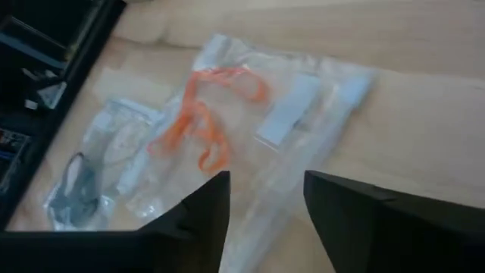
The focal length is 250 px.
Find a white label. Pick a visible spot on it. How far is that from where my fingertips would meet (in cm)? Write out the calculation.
Where the fingertips would meet: at (268, 180), depth ≈ 10.9 cm
White label: at (290, 106), depth ≈ 15.3 cm
Forward = object depth - fingertip depth = 15.3 - 10.9 = 4.4 cm
Right of the fingertips ≈ 1.8 cm
Down from the fingertips ≈ -3.8 cm
Total distance = sqrt(forward^2 + right^2 + down^2) = sqrt(4.4^2 + 1.8^2 + (-3.8)^2) = 6.1 cm
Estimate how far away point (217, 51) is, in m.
0.220
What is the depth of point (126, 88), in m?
0.309
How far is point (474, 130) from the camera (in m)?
0.097
